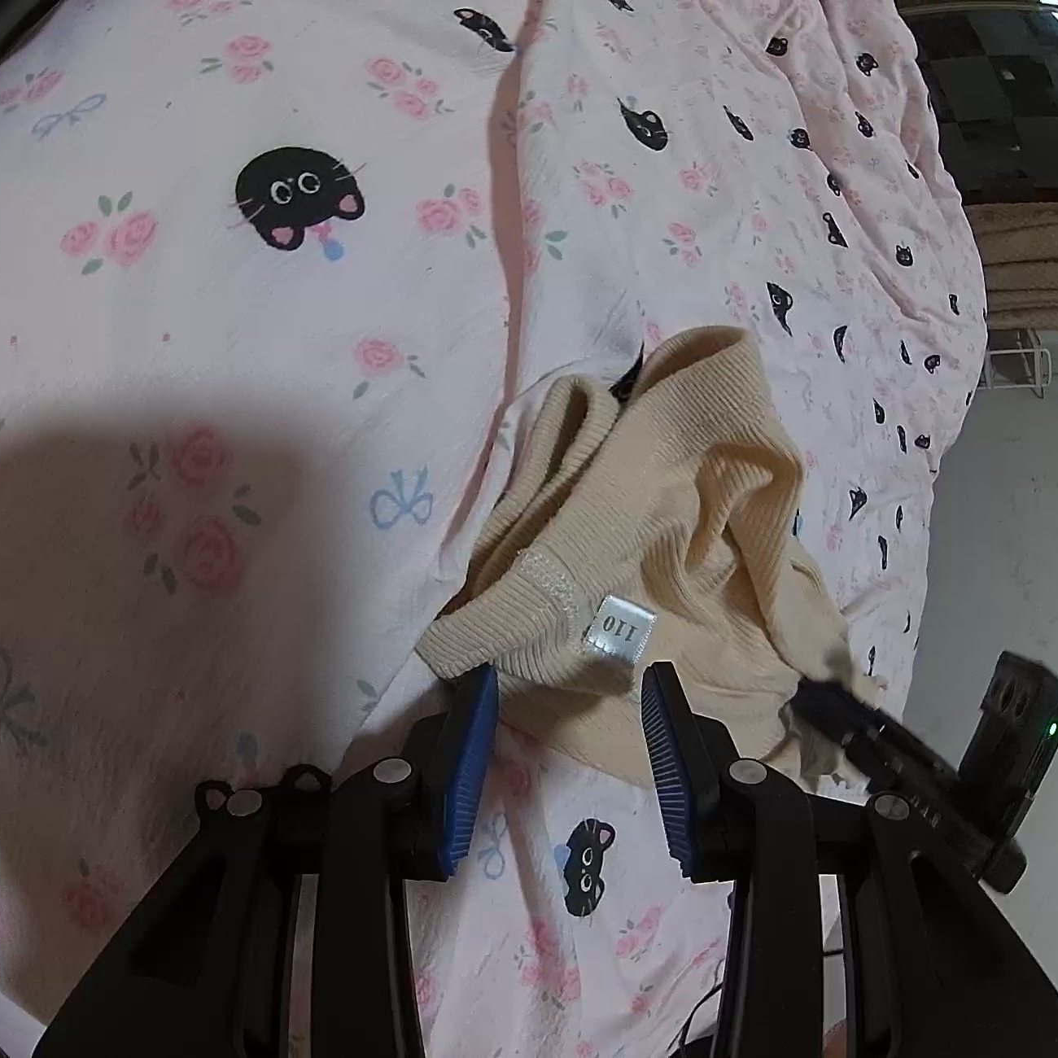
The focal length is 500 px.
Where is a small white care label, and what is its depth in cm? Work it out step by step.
Pixel: (622, 626)
Edges: (608, 655), (631, 602)
Apparent size = sqrt((631 - 608)^2 + (655 - 602)^2) = 58 px
Physical size ≈ 1.5 cm
Distance from the camera = focal length * physical size / apparent size = 500 * 1.5 / 58 = 12.9 cm
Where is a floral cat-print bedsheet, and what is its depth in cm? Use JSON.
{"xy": [255, 281], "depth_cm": 7.4}
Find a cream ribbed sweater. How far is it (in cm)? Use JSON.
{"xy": [662, 504], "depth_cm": 13.0}
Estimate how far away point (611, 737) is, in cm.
13.3
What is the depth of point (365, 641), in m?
0.09
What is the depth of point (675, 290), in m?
0.17
